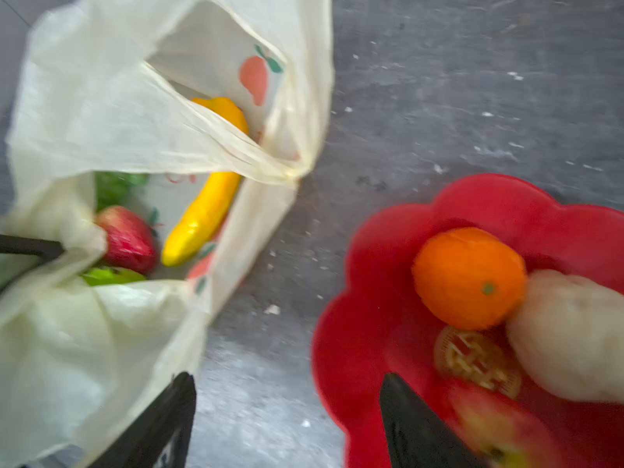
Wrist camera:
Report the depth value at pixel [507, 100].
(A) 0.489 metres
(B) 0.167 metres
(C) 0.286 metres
(C)

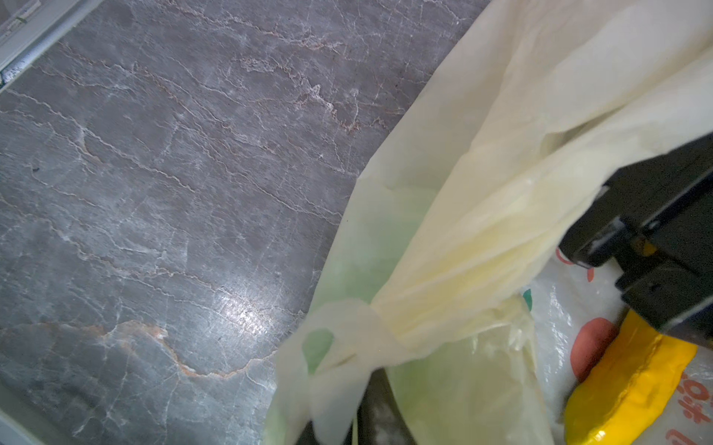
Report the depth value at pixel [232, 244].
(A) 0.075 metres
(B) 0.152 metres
(B)

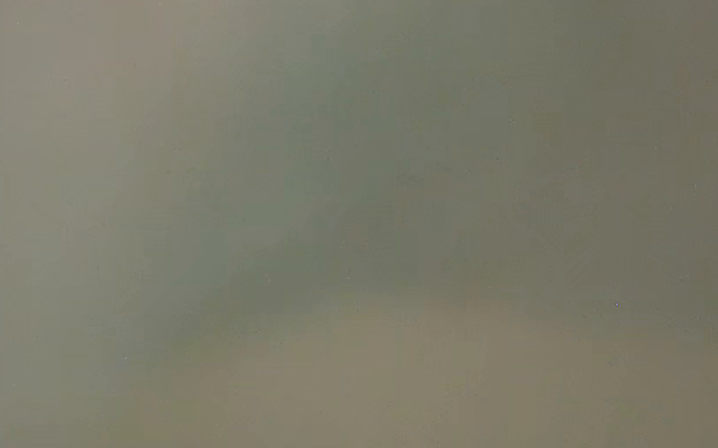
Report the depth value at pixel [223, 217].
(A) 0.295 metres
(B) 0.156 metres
(B)

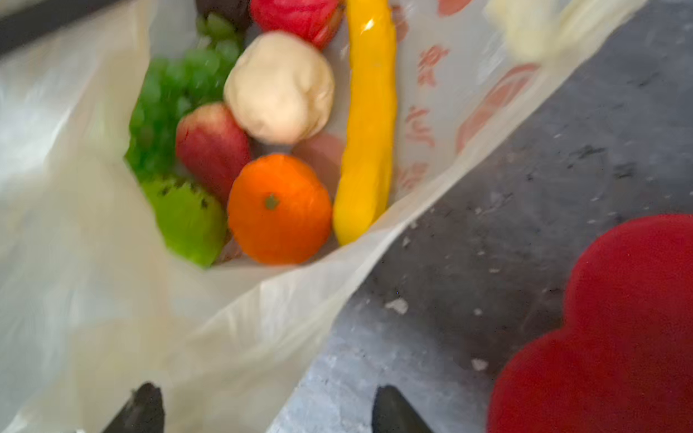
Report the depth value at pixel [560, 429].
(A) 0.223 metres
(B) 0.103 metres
(A)

